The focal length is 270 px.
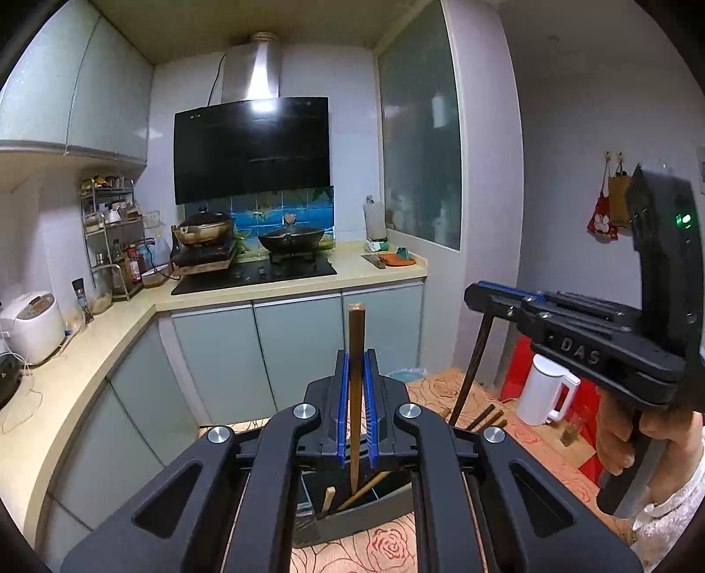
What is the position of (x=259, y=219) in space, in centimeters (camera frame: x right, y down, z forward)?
(-52.0, -41.2, 143.8)

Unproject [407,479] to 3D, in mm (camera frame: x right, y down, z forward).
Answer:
(80, 266, 315)

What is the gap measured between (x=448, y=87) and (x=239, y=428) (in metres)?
1.25

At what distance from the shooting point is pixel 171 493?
4.3 cm

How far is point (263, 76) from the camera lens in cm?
108.1

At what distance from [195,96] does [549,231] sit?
2655mm

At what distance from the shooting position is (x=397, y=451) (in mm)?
67

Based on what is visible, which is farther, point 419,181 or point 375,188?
point 375,188

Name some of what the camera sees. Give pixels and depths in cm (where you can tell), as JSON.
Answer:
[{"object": "rose-patterned tablecloth", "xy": [387, 547]}, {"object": "dark chopstick", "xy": [469, 375]}, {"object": "light brown chopstick", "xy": [355, 397]}, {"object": "dark utensil holder", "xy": [352, 520], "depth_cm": 25.9}]

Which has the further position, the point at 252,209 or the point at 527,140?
the point at 527,140

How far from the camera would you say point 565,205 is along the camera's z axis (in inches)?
60.22

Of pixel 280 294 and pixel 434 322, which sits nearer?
pixel 280 294

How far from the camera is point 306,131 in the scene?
123.5 cm

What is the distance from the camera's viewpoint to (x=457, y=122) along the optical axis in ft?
2.56

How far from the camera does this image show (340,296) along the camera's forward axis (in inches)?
44.10

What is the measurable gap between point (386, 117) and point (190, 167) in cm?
111.7

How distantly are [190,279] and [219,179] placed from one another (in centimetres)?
53.1

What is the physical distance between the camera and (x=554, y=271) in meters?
1.76
